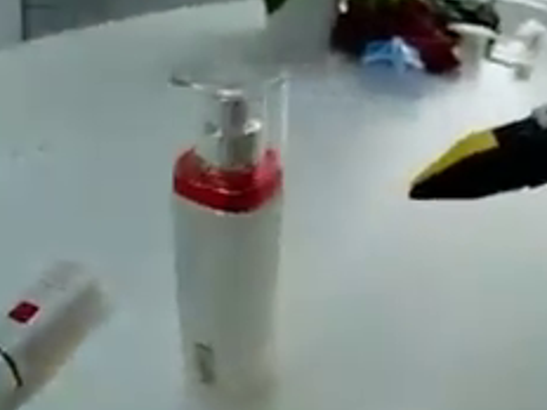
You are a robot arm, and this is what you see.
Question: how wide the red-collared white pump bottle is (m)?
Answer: 0.043 metres

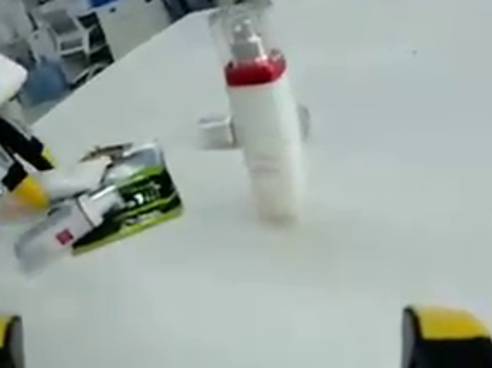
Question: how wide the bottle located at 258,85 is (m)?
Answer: 0.044 metres

